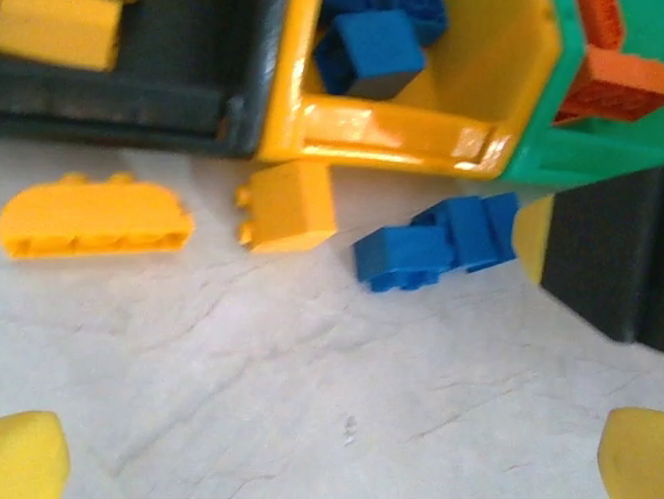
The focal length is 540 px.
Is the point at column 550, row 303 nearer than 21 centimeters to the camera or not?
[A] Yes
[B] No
[B] No
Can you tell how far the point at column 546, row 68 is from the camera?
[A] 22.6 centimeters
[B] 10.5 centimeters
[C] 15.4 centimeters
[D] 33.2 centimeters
[A] 22.6 centimeters
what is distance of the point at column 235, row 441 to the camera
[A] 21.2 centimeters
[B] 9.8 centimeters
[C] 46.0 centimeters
[A] 21.2 centimeters
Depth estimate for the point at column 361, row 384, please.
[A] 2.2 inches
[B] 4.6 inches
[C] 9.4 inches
[C] 9.4 inches
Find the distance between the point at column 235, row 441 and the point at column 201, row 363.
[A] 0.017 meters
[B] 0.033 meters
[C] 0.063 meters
[B] 0.033 meters
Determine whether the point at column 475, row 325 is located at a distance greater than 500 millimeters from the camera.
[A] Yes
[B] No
[B] No
